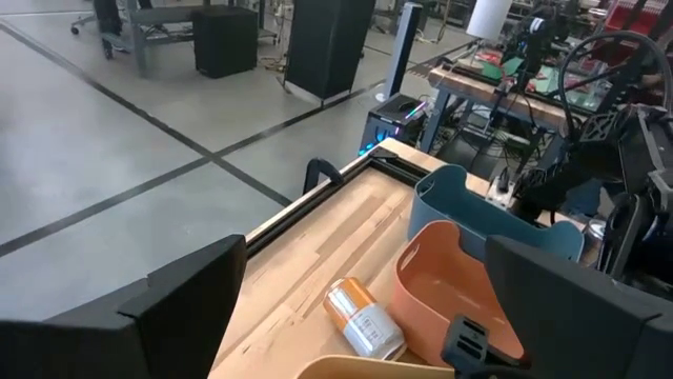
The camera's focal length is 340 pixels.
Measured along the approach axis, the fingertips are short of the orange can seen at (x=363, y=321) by 10.5 in.
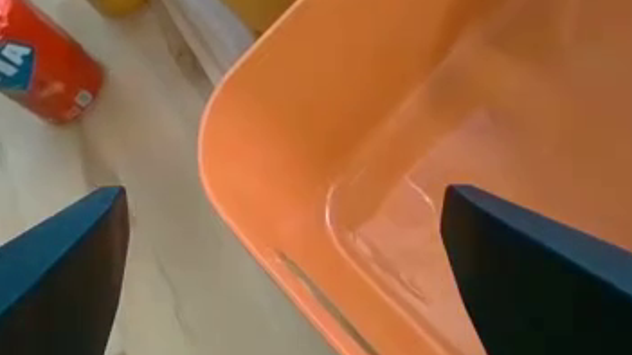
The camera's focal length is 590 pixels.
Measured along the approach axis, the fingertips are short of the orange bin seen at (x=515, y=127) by 7.7 in.
